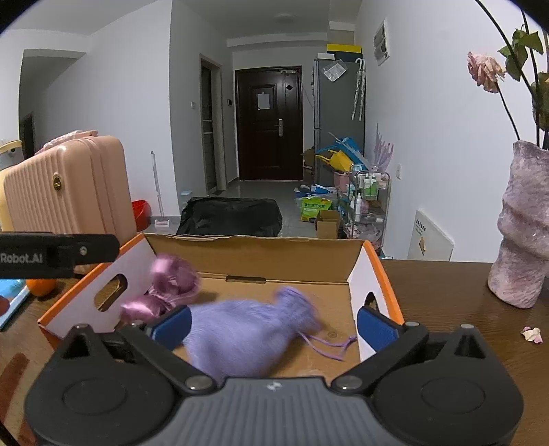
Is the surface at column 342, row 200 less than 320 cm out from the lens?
Yes
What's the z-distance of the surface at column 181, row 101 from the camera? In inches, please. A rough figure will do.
Roughly 94 in
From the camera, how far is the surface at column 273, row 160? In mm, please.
Roughly 4523 mm
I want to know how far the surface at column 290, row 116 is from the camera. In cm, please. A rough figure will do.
Roughly 411 cm
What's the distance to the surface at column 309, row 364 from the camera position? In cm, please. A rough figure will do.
Roughly 23 cm
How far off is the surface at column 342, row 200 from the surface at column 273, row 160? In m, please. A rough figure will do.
Roughly 2.60 m
